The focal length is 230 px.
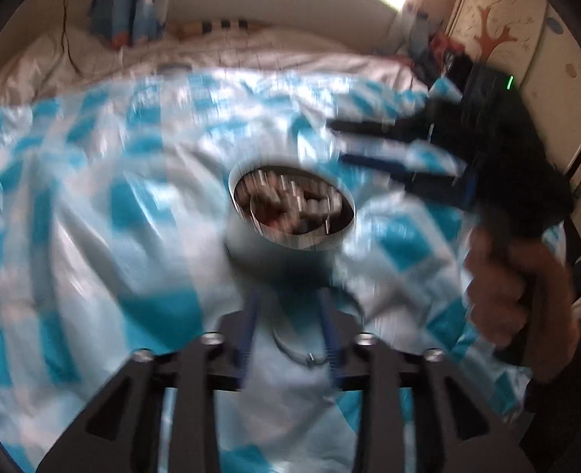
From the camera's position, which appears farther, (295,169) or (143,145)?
(143,145)

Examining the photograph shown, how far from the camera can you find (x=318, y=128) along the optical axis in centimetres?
33.3

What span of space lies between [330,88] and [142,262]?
1.577ft

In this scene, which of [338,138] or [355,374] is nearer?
[355,374]

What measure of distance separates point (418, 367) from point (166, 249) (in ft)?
0.519

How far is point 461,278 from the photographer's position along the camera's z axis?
0.212 m

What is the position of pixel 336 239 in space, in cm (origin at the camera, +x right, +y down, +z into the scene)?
(3.1, 0.2, 15.3)

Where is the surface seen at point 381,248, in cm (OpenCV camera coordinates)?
(8.4, 1.1, 20.7)

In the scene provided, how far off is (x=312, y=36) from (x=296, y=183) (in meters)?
0.939

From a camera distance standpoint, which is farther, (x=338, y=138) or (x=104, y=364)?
(x=338, y=138)

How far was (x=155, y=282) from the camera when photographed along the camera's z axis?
0.131m

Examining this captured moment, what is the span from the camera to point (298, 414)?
112mm

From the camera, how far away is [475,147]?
0.319 ft

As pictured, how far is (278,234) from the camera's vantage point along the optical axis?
14.0 centimetres

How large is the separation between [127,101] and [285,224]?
1.224 ft

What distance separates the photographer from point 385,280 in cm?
18.3

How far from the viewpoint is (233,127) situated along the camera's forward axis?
270mm

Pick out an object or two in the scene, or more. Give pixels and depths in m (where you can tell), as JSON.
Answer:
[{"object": "round metal tin", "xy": [287, 231]}, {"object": "decorated cabinet", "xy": [516, 36]}, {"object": "thin wire hoop", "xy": [299, 348]}, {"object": "blue-and-white checked bedspread", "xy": [96, 215], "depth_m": 0.137}]
